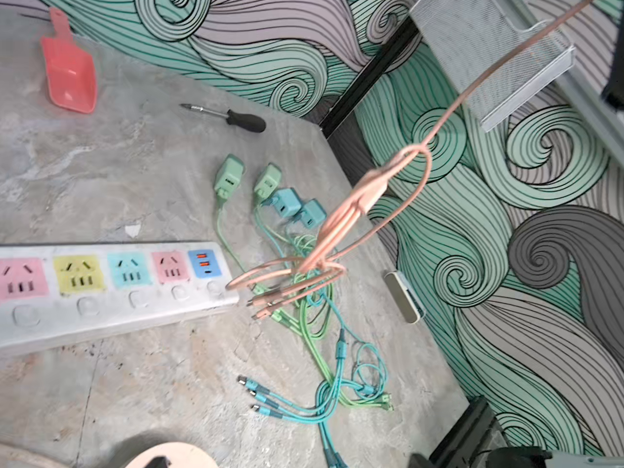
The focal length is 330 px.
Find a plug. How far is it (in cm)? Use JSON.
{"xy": [267, 183], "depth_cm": 53.3}
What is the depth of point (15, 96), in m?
0.361
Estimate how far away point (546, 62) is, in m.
0.528
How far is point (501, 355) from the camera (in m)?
0.694
